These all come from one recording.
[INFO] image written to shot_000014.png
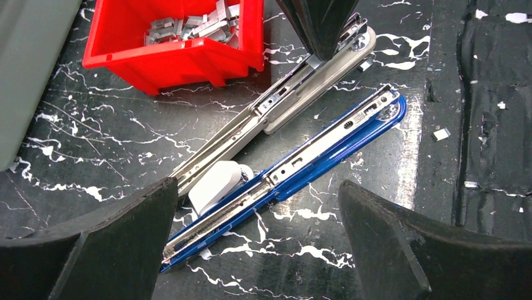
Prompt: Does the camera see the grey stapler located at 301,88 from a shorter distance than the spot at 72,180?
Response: Yes

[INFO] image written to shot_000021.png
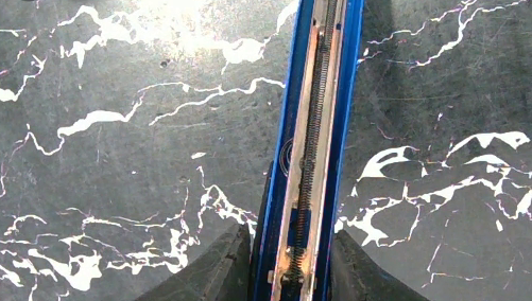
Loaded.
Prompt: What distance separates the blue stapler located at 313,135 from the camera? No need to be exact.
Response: The camera is 15 centimetres from the blue stapler located at 313,135.

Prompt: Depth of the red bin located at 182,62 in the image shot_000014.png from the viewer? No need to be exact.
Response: 27 centimetres.

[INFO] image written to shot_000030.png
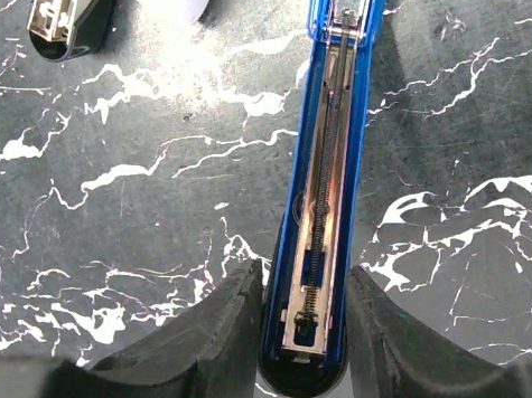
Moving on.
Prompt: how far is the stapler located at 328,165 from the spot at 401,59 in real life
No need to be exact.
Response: Around 9 centimetres, point to point.

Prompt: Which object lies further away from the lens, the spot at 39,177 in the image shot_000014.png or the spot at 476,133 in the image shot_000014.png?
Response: My answer is the spot at 39,177 in the image shot_000014.png.

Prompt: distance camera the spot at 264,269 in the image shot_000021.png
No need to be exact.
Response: Its depth is about 14 centimetres.

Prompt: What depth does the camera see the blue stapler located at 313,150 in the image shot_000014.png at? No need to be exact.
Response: About 24 centimetres from the camera.

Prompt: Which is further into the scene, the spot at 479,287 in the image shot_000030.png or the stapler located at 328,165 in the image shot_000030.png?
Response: The spot at 479,287 in the image shot_000030.png.

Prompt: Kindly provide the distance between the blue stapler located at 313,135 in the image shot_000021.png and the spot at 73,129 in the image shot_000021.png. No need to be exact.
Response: My estimate is 18 centimetres.

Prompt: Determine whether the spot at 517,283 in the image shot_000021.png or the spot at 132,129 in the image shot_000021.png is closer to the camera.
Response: It's the spot at 517,283 in the image shot_000021.png.

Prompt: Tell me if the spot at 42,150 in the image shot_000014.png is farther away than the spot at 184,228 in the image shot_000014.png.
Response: Yes

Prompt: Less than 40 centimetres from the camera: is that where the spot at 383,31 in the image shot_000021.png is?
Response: Yes

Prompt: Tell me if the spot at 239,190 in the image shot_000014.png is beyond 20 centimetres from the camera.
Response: Yes

